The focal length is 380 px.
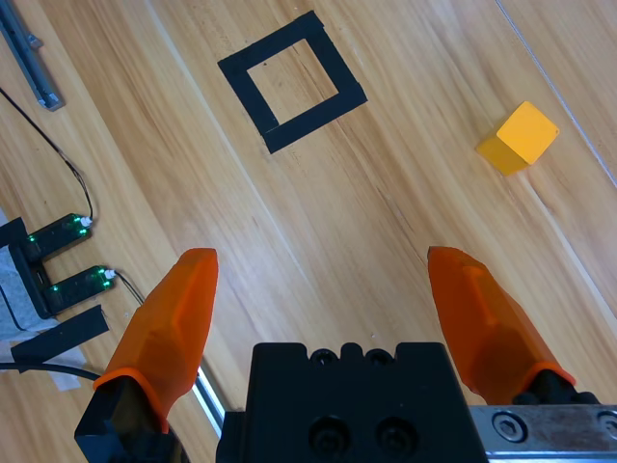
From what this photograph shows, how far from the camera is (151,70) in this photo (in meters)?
0.352

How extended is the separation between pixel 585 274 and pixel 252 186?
0.309m

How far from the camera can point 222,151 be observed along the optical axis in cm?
34.6

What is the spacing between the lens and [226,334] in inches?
13.21

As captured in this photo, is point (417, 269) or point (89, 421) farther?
point (417, 269)

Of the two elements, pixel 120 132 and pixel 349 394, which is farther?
pixel 120 132

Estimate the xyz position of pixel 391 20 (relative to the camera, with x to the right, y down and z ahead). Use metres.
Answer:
(0.079, -0.206, 0.353)

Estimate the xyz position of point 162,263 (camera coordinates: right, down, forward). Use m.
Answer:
(-0.132, 0.022, 0.340)

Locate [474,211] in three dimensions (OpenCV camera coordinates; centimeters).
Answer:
(15.0, -2.5, 34.0)

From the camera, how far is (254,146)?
1.136ft

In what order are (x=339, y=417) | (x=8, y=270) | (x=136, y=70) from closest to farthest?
(x=339, y=417) → (x=8, y=270) → (x=136, y=70)

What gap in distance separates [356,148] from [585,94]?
218 mm

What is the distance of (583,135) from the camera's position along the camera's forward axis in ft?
1.122

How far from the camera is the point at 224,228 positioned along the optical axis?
342 millimetres

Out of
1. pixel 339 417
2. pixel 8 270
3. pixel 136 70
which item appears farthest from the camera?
pixel 136 70

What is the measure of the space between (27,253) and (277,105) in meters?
0.258

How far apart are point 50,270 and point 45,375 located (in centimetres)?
9.3

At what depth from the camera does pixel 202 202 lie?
34.3cm

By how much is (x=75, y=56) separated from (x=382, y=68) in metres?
0.290

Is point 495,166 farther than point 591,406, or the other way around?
point 495,166

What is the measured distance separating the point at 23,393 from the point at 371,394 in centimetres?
38.7

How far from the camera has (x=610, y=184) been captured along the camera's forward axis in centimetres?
33.9

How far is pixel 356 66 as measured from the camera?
1.148ft
